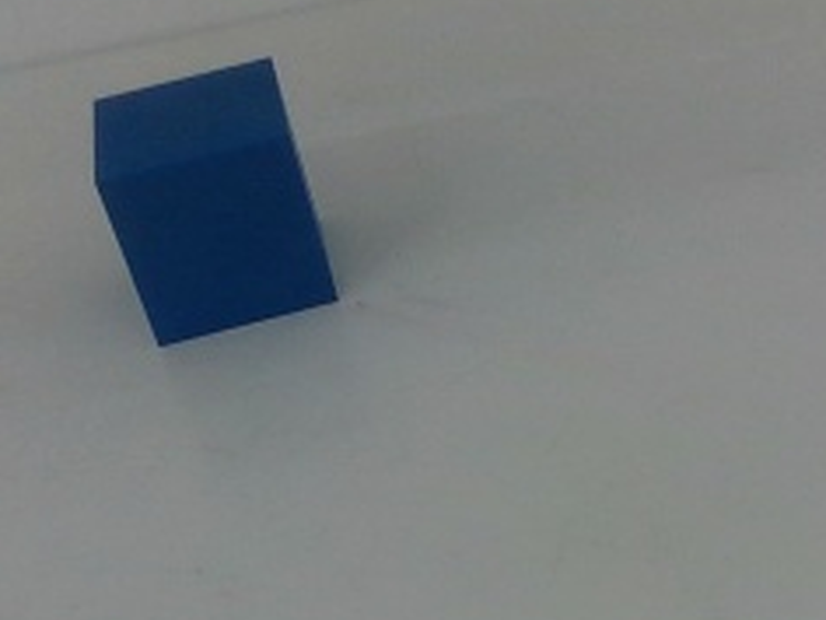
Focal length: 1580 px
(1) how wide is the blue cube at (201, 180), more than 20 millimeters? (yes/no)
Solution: Yes.
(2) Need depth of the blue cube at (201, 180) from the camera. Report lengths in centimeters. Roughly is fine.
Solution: 41 centimeters, roughly.
